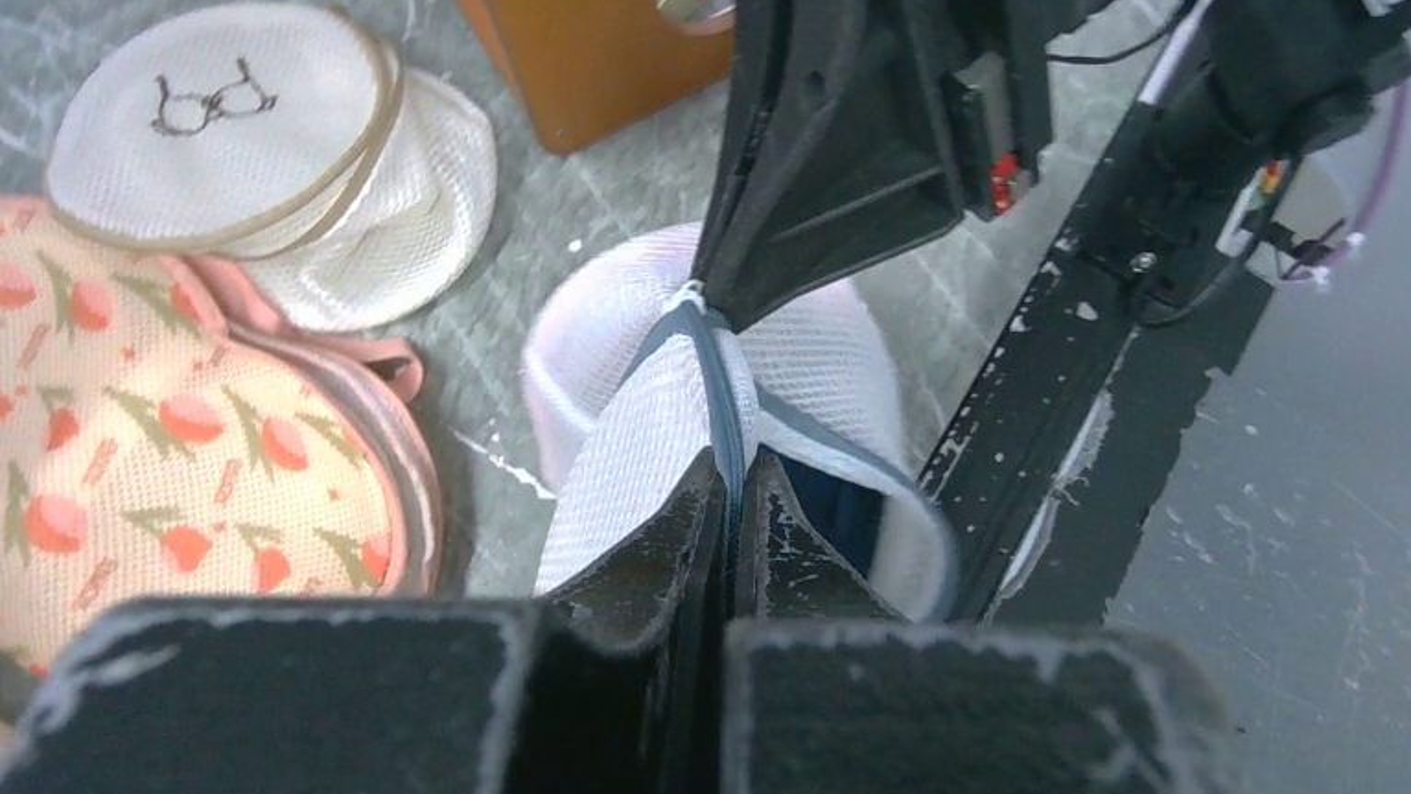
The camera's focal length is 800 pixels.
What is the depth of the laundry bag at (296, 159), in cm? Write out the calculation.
Real size ~ 20.9 cm
Edges: (92, 73), (482, 238)
Size in the image = sqrt((482 - 92)**2 + (238 - 73)**2) = 423 px
Depth = focal length * real size / size in the image = 800 * 20.9 / 423 = 39.5 cm
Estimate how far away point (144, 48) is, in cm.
40.4
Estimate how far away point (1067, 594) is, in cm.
40.3
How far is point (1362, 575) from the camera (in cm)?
42.1
